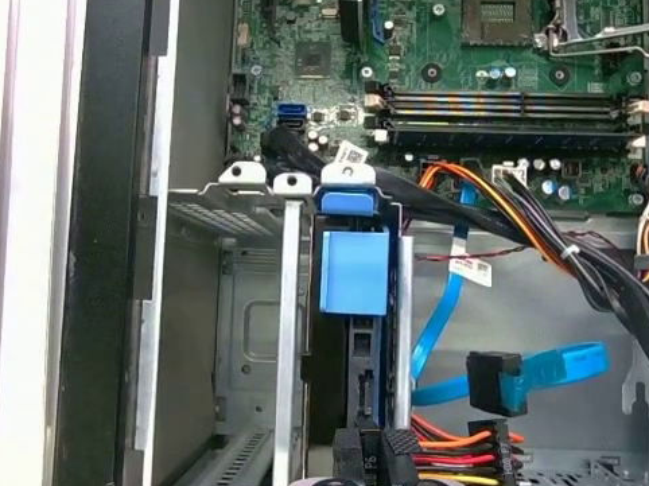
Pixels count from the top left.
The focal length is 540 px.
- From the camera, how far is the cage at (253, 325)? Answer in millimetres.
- The cage at (253, 325) has a depth from the camera of 324 millimetres.
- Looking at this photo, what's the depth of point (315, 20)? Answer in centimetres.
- The depth of point (315, 20) is 32.4 centimetres.
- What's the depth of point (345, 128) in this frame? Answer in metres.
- In camera coordinates, point (345, 128) has a depth of 0.316 metres.
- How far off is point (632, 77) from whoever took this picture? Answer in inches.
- The z-distance from the camera to point (632, 77) is 12.0 inches.
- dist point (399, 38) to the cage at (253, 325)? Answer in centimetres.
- Straight-line distance, point (399, 38) to the cage at (253, 325): 19.3 centimetres.
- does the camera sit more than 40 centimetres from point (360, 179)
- no
